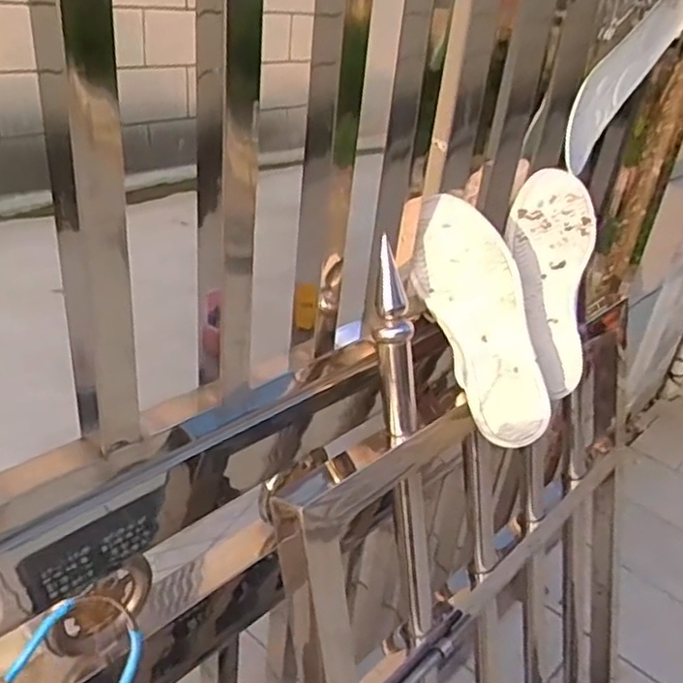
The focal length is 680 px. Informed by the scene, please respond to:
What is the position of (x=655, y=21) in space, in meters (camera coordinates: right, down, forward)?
(0.361, -0.367, 0.789)

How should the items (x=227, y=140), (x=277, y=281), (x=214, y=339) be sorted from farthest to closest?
(x=277, y=281) → (x=214, y=339) → (x=227, y=140)

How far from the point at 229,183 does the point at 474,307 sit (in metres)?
0.305

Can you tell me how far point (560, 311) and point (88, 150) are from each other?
0.562 metres

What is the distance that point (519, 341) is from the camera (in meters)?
0.668

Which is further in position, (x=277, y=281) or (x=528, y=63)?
(x=528, y=63)

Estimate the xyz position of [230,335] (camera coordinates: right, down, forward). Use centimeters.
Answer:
(-8.5, -0.5, 52.7)

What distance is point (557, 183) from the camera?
803mm

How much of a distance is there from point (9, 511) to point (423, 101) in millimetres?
449

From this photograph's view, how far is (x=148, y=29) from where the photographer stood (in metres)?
0.429

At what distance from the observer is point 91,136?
0.378 m

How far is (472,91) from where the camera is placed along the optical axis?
666 mm

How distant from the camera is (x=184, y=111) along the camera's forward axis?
1.473ft

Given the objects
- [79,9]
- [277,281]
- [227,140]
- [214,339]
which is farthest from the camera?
[277,281]

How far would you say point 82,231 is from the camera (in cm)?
39.6

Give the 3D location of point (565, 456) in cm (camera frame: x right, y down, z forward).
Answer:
(34.7, 17.8, 104.0)

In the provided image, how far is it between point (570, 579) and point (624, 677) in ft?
2.097

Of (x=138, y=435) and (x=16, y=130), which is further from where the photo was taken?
(x=138, y=435)

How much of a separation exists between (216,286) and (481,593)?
55.8 cm

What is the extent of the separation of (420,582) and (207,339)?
1.209ft

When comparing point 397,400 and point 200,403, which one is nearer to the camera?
point 200,403

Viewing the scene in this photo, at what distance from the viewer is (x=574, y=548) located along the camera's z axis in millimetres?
1147

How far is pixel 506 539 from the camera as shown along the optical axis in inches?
42.41
